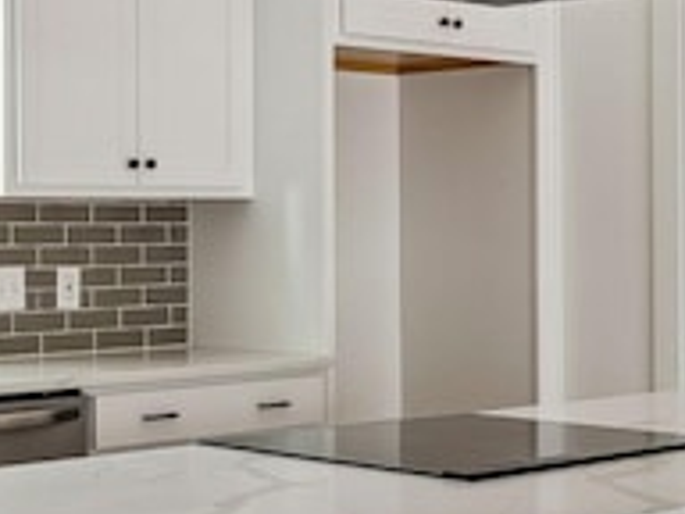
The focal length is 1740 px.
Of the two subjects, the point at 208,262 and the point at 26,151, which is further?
the point at 208,262

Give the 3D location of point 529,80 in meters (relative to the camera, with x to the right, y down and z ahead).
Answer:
(0.58, -0.56, 5.54)

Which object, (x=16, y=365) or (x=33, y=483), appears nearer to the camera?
(x=33, y=483)

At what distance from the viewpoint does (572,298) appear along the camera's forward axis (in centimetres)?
582

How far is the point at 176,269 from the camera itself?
5359 mm

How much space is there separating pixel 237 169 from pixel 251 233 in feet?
0.77

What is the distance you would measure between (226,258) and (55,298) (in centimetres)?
55

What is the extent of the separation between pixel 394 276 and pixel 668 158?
98 centimetres

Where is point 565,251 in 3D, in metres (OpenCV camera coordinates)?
(0.73, -0.02, 5.82)

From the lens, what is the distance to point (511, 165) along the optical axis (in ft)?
18.3

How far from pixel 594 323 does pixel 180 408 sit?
177 centimetres

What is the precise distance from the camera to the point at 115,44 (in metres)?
4.71

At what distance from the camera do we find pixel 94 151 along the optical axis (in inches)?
183

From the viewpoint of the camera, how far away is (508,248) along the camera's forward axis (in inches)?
220

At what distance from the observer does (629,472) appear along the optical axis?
2727mm

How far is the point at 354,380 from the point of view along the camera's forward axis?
568 cm

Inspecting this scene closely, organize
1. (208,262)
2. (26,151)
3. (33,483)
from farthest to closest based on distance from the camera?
(208,262), (26,151), (33,483)

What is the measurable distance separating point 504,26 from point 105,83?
1361 mm

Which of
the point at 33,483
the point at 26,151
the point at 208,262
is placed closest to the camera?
the point at 33,483

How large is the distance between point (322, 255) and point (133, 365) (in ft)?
2.14

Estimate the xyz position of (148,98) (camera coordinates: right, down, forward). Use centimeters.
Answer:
(-54, -44, 479)

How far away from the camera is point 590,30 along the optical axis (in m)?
5.74

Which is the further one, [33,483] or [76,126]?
[76,126]
